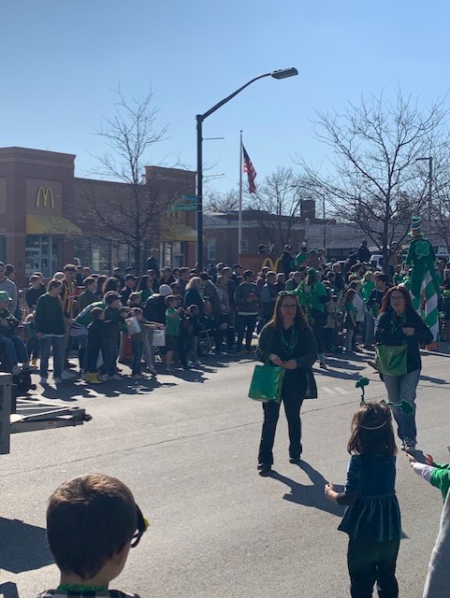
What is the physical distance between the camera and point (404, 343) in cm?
919

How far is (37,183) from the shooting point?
38844 mm

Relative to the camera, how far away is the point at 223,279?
19453mm

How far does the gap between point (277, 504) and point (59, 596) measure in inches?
197

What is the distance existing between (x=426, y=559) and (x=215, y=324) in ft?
40.5

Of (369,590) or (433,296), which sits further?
(433,296)

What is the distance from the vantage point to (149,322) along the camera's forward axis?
53.5 feet

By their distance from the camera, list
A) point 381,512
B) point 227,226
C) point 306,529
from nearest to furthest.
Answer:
1. point 381,512
2. point 306,529
3. point 227,226

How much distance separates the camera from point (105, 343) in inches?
568

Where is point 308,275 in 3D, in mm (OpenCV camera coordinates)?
(1671, -479, 17219)

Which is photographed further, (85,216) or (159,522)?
(85,216)

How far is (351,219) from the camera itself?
81.3 ft

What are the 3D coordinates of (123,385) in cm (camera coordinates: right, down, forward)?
(-169, 143, 1419)

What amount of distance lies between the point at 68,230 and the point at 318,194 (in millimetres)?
14282

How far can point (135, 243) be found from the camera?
91.5ft

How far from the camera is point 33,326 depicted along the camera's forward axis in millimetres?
14648

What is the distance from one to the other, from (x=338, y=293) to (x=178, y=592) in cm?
1586

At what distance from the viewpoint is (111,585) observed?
214 inches

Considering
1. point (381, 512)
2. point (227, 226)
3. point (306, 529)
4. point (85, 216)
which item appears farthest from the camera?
point (227, 226)

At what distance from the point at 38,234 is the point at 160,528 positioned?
3323 centimetres

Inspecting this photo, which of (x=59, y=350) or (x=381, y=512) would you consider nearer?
(x=381, y=512)

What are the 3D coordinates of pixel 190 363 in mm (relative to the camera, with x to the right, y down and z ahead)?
(-689, 1275, 17078)

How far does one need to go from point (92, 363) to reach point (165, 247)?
94.3 feet
